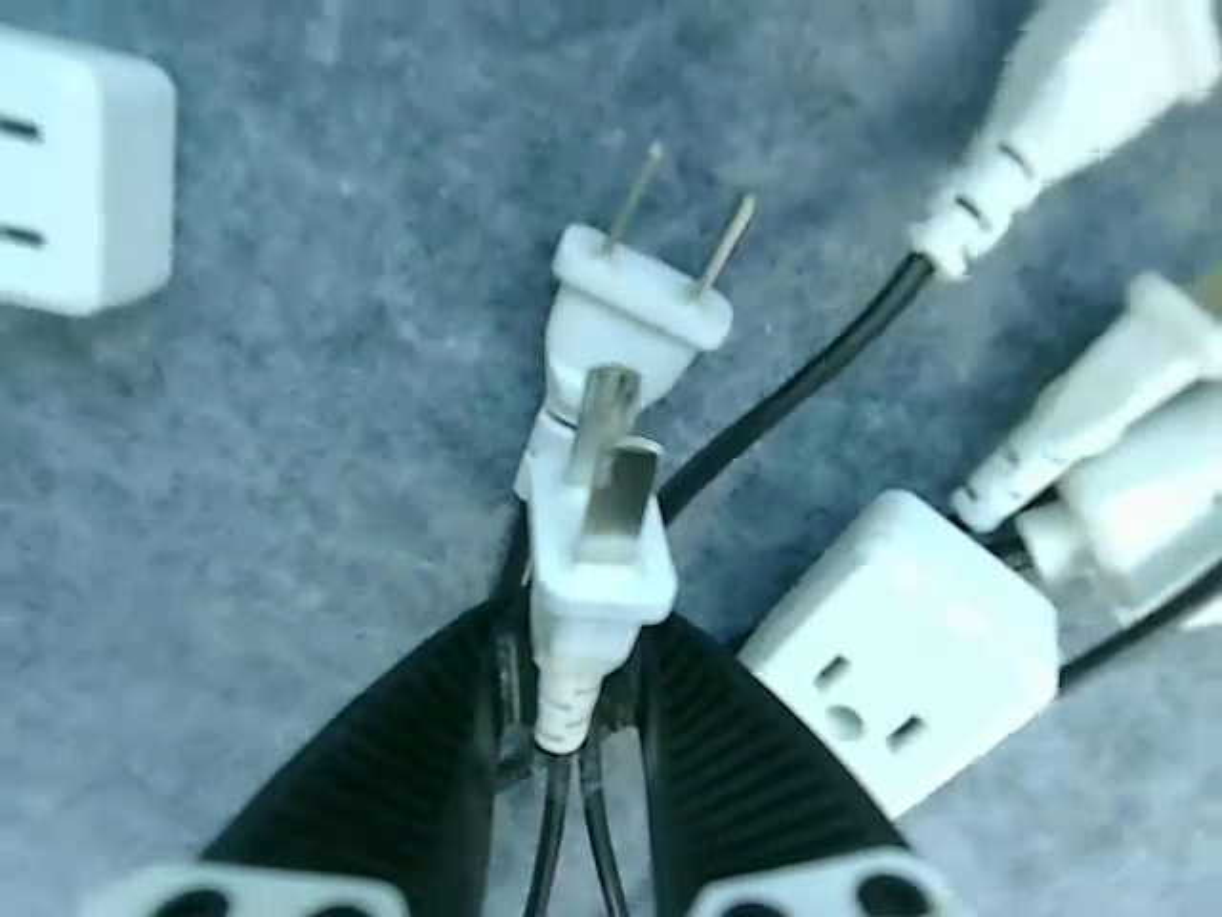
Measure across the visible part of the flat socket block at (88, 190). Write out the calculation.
Actual span ≈ 3.0 cm
Endpoints: (88, 46), (88, 314)
Span in pixels = 314 - 46 = 268 px
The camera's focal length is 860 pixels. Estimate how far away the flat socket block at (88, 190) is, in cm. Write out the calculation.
Depth = focal length * actual span / span in pixels = 860 * 3.0 / 268 = 9.6 cm
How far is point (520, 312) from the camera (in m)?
0.121
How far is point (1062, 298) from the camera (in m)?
0.121
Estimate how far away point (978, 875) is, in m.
0.163
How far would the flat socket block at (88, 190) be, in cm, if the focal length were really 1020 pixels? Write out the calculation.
Depth = focal length * actual span / span in pixels = 1020 * 3.0 / 268 = 11.4 cm
